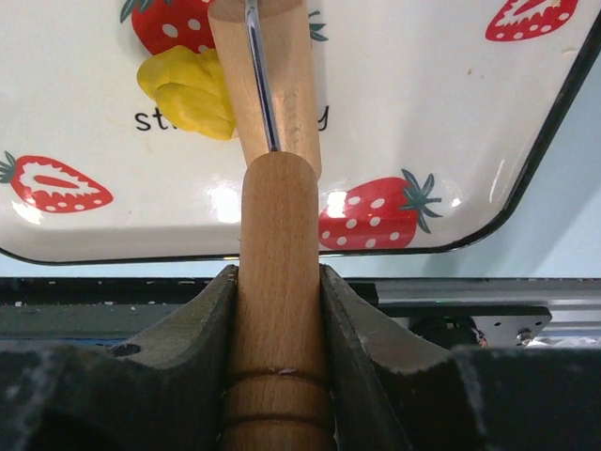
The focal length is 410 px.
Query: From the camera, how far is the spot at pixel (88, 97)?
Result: 208 mm
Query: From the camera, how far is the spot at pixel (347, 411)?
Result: 91 mm
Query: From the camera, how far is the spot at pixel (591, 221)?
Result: 306 mm
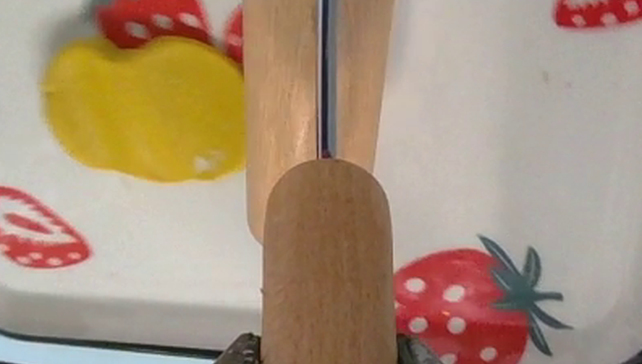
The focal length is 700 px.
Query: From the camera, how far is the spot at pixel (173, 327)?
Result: 345 mm
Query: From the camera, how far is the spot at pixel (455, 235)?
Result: 275 mm
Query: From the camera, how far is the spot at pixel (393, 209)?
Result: 279 mm
